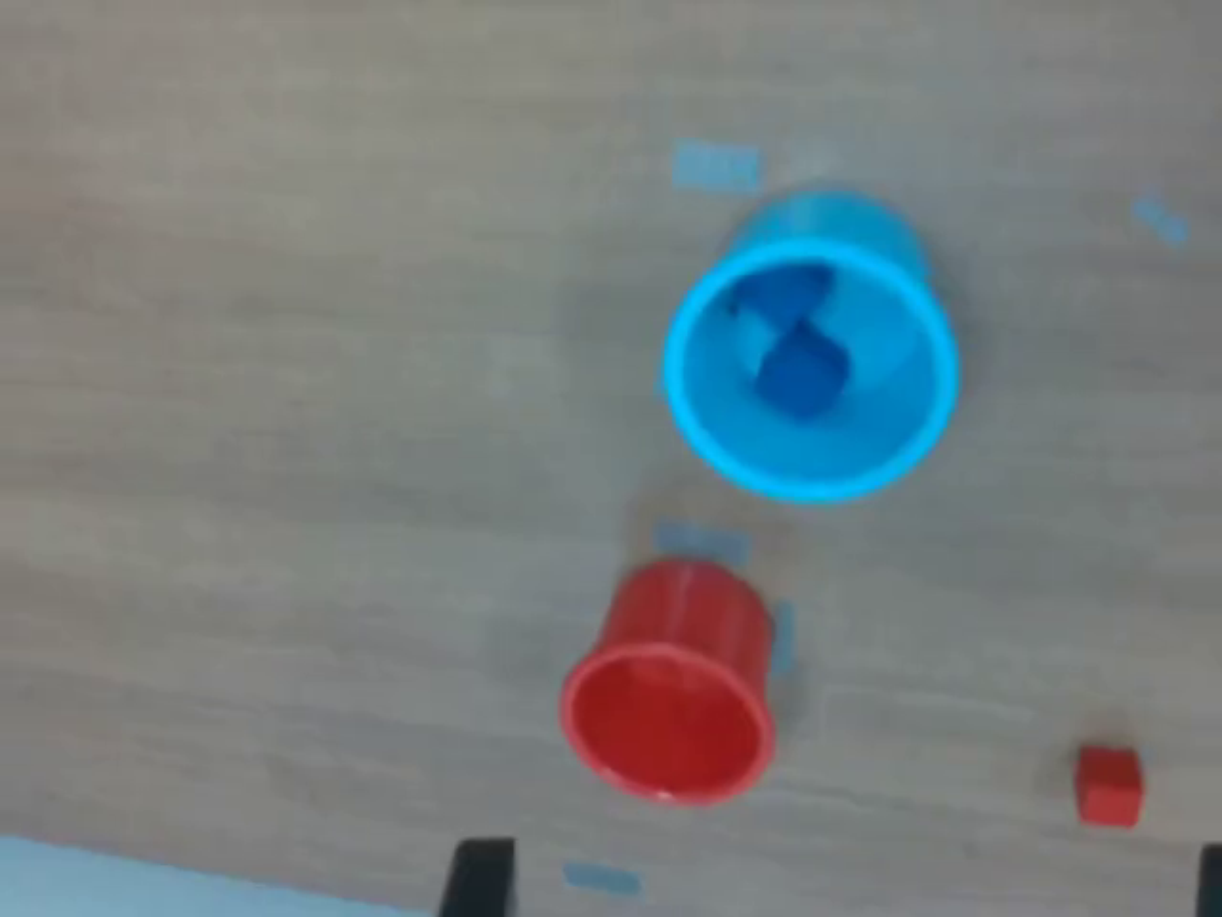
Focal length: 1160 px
Q1. Is it untrue that the blue cup at <881, 314> is not right of the red cube at <1110, 788>?
A1. No.

Q2. Would shifting the red cube at <1110, 788> a little to the right in the picture bring it closer to the blue cup at <881, 314> there?
A2. No.

Q3. If both were equally far from the lens, would the blue cup at <881, 314> block less of the view behind it than the red cube at <1110, 788>?
A3. No.

Q4. Using screen coordinates where y increases downward, is the dy needed to move a cursor from the red cube at <1110, 788> to the blue cup at <881, 314> positive or negative?
A4. Negative.

